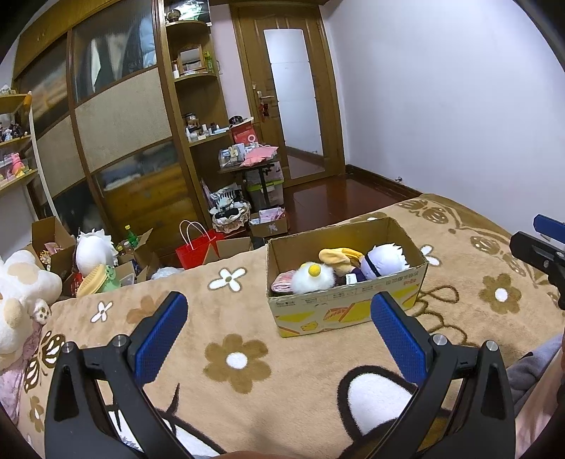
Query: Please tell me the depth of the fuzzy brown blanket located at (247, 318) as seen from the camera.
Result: 0.385m.
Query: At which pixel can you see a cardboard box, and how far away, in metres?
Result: (344, 307), 0.297m
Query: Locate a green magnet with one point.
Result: Green magnet not visible.
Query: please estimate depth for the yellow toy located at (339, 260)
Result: 0.353m.
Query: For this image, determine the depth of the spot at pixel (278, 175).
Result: 1.657m.
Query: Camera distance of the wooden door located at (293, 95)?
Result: 1.802m.
